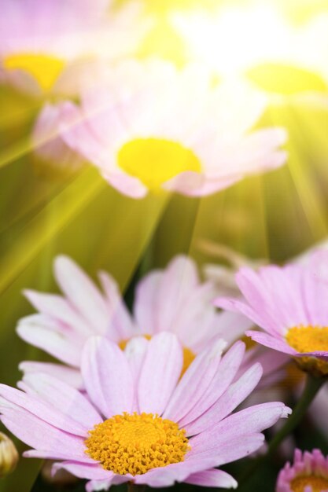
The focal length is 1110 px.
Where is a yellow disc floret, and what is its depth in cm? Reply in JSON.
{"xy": [136, 443], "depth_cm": 17.2}
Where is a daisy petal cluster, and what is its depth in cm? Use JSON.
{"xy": [114, 317], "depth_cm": 22.7}
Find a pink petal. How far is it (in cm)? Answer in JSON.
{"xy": [240, 425], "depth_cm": 16.3}
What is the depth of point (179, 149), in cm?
24.1
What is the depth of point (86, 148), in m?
0.225
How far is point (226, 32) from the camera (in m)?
0.289
